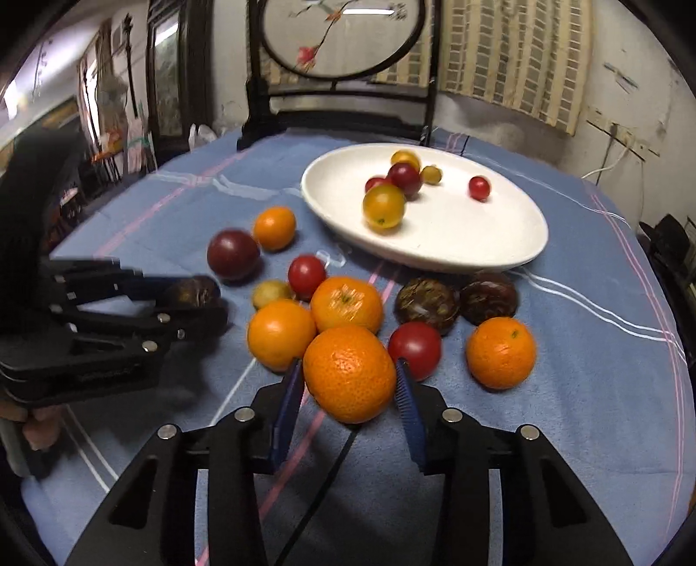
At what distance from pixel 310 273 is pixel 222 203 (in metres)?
0.194

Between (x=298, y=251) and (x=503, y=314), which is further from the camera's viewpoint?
(x=298, y=251)

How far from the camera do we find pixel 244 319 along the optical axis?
176 mm

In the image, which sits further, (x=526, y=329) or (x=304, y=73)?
(x=304, y=73)

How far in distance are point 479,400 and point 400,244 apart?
0.139m

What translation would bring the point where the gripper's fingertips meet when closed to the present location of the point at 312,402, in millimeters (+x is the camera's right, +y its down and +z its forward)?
(-21, 22, 11)

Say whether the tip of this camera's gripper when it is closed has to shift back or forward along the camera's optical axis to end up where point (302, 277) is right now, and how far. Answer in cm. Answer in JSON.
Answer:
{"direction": "forward", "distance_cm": 4.7}

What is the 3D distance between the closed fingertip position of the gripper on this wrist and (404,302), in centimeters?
5.9

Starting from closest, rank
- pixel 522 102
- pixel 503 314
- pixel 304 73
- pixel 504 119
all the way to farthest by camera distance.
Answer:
pixel 503 314 → pixel 304 73 → pixel 522 102 → pixel 504 119

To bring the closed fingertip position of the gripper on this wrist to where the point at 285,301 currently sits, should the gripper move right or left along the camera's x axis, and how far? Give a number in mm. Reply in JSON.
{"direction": "left", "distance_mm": 37}

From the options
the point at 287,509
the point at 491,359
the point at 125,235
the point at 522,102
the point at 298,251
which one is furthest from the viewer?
the point at 522,102

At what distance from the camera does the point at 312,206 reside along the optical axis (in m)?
0.207

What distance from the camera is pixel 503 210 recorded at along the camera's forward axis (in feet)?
0.878

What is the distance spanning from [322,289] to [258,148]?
402 mm

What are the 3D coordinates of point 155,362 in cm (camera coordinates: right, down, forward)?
(-8.1, 2.8, 8.8)

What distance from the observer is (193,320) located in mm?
135

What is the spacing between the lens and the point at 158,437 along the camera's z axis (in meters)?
0.057

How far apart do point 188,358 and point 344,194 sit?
22.2cm

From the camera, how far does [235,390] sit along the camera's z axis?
140 millimetres

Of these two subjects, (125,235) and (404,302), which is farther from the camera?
(125,235)

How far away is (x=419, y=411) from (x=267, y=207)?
0.256 metres

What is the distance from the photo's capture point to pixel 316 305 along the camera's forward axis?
155 mm

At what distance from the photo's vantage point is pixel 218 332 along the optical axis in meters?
0.164

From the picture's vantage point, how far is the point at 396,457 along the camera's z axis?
0.118 m

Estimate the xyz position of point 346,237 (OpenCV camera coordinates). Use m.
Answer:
(-0.002, -0.044, 0.199)

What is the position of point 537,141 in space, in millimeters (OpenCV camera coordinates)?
(746, -614, 732)

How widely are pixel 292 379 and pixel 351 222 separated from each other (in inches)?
6.81
